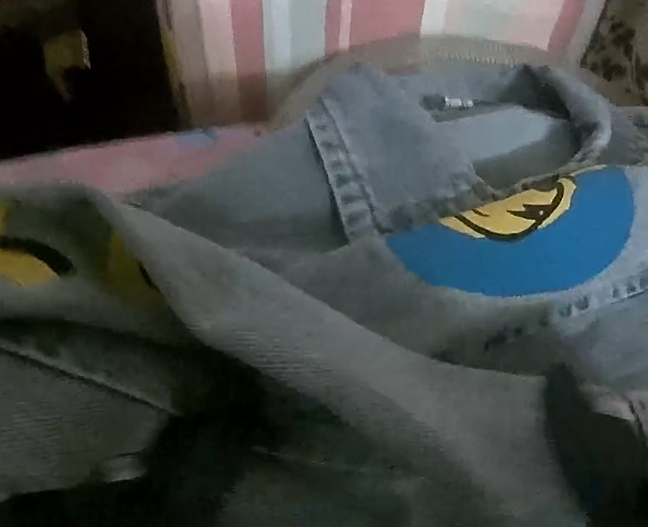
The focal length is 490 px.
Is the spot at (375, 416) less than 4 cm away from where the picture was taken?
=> No.
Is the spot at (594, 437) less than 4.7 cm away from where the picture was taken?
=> No.
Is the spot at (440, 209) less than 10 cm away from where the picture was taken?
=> No.
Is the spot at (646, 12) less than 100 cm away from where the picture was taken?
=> Yes.
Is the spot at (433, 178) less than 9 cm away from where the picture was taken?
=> No.
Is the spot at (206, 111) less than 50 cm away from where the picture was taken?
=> No.
